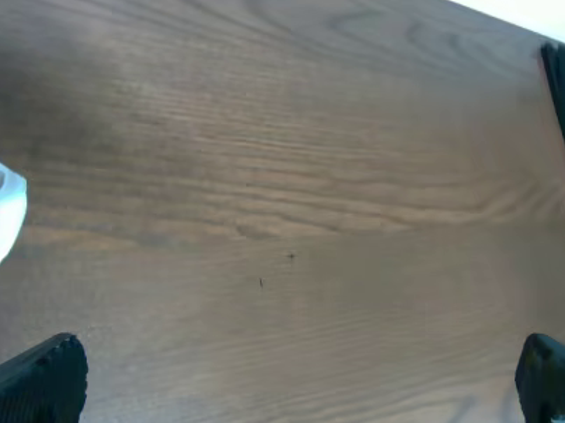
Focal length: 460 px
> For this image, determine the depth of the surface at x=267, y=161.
Maybe 41.4 centimeters.
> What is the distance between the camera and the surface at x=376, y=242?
It's 45.5 centimeters away.
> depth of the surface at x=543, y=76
76.9 centimeters from the camera.
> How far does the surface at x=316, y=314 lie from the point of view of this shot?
39.4 centimeters from the camera.
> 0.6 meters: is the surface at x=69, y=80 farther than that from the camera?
no
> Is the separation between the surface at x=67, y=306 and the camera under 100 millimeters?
no
